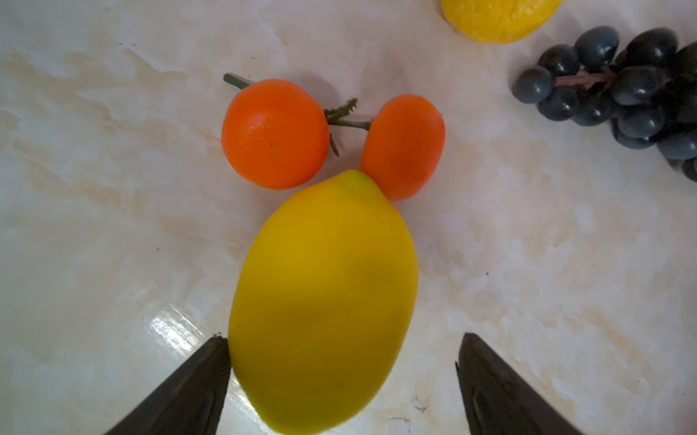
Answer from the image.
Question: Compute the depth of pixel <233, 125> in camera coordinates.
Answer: 95mm

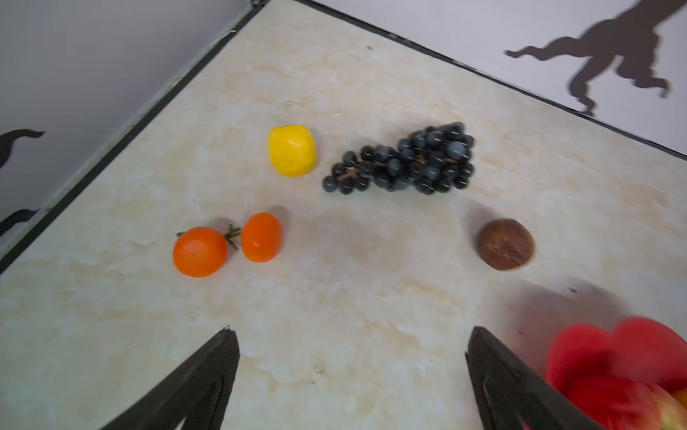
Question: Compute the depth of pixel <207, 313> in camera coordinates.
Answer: 227mm

